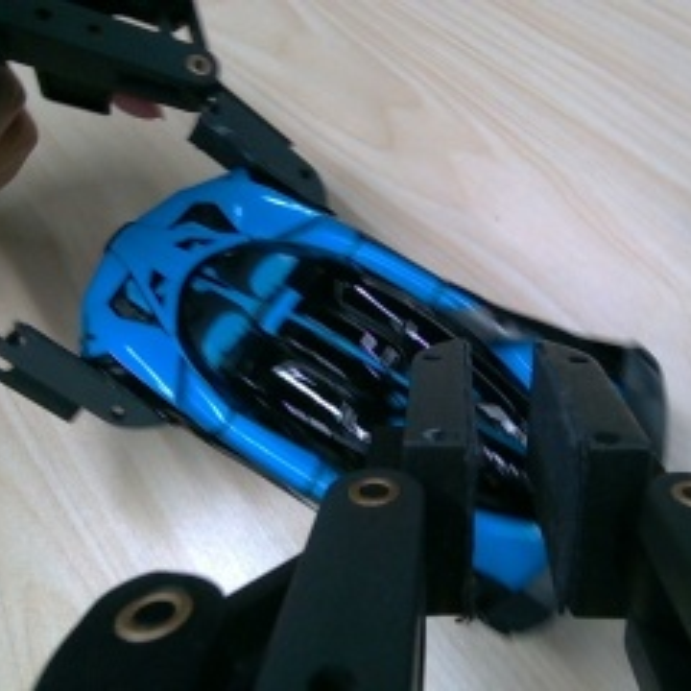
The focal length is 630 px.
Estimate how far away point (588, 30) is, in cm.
24.4
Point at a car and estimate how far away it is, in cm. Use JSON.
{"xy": [260, 315], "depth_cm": 15.4}
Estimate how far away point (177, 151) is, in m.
0.246
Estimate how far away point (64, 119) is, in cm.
26.5
